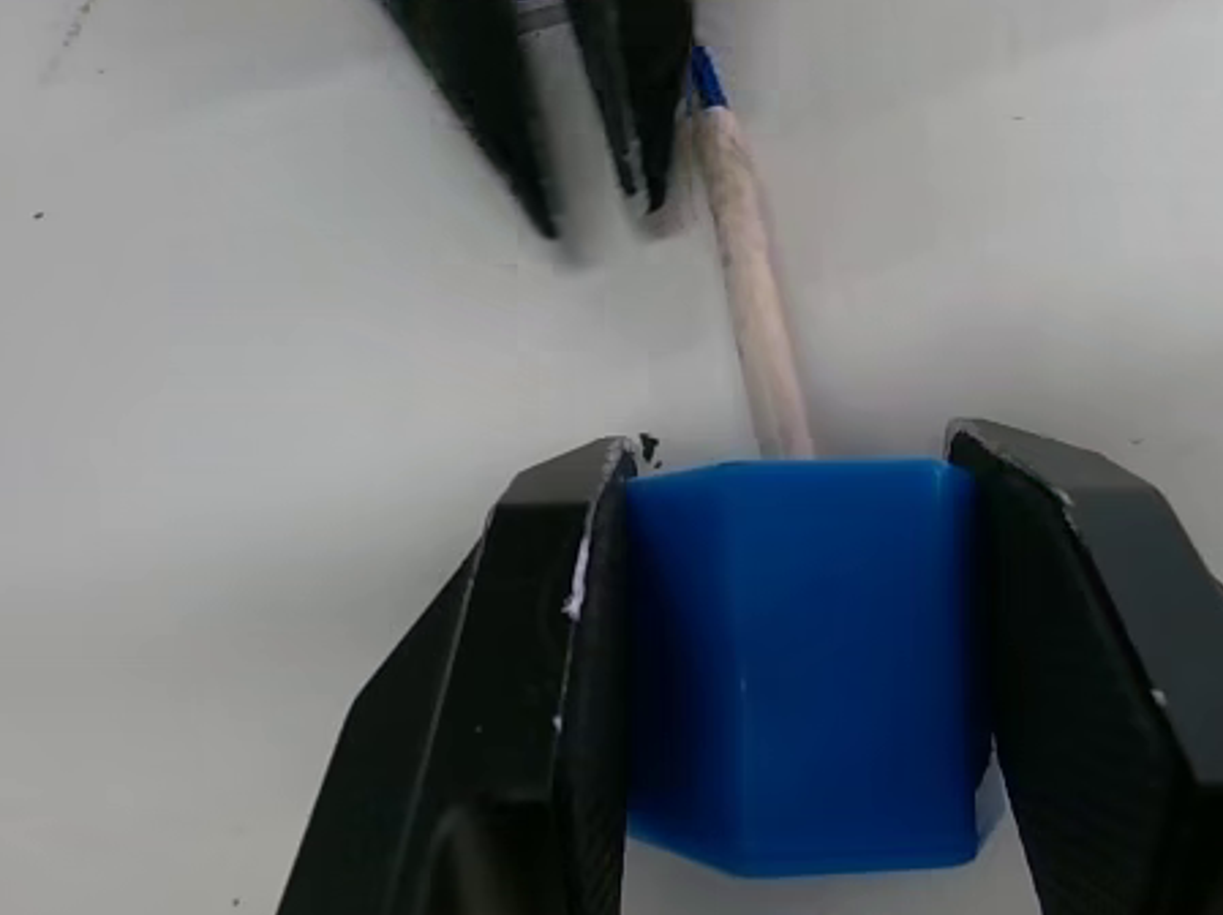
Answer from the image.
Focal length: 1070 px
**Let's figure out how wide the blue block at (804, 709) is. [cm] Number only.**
2.6

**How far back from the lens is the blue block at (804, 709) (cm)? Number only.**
7.6

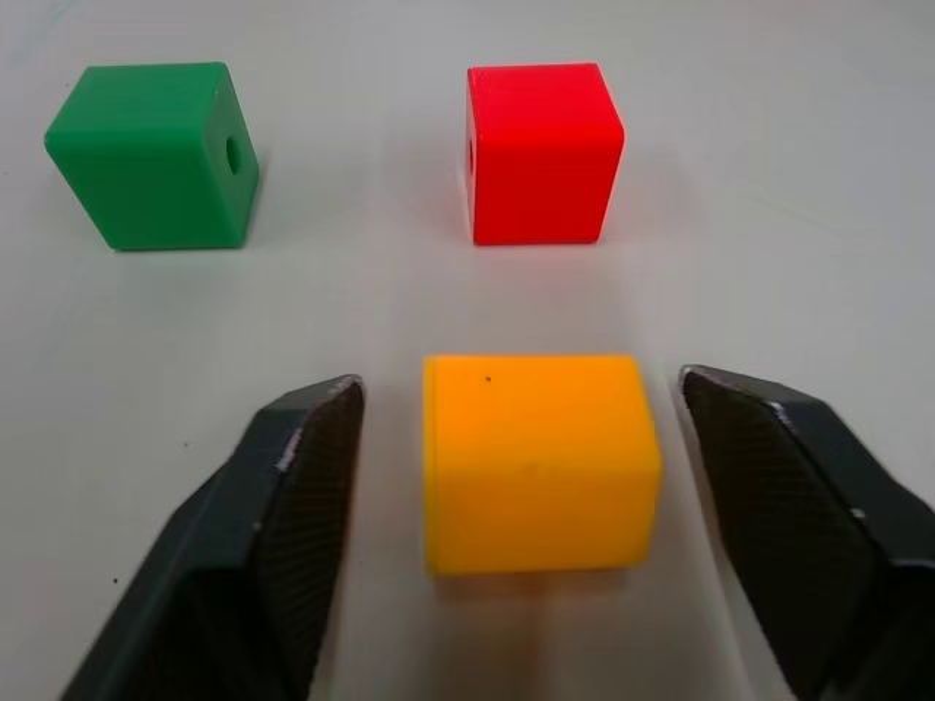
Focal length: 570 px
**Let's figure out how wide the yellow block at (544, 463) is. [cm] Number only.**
3.2

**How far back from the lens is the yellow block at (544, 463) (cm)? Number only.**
7.6

